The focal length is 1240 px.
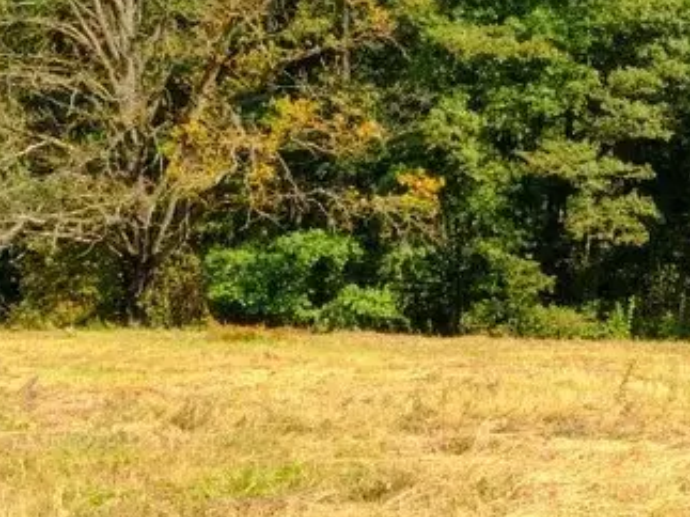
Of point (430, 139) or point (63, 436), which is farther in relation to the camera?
point (430, 139)

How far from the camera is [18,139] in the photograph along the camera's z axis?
28411 millimetres

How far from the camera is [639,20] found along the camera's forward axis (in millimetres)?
26157

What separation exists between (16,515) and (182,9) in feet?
72.6

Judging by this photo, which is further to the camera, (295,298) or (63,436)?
(295,298)

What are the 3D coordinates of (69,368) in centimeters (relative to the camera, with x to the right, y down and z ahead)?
(-380, 150, 1822)

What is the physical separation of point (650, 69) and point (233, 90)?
955 centimetres

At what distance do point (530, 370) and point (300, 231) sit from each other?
13.1 meters

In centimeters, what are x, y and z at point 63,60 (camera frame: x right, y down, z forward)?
(-631, -452, 2893)

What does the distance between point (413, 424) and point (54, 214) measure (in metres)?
18.0

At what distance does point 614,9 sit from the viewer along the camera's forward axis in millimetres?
25815

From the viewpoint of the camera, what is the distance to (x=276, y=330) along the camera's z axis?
26370 mm

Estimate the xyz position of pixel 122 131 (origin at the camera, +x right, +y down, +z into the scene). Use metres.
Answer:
(-4.96, -2.92, 28.90)

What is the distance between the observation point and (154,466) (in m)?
9.54

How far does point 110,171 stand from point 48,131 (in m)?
2.26

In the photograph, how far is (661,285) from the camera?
3005 centimetres

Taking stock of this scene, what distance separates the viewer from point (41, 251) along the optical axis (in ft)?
102

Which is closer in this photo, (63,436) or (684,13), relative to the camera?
(63,436)

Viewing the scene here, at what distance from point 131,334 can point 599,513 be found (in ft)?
64.9

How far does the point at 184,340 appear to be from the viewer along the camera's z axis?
77.8 feet

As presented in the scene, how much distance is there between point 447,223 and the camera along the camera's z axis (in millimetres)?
27785
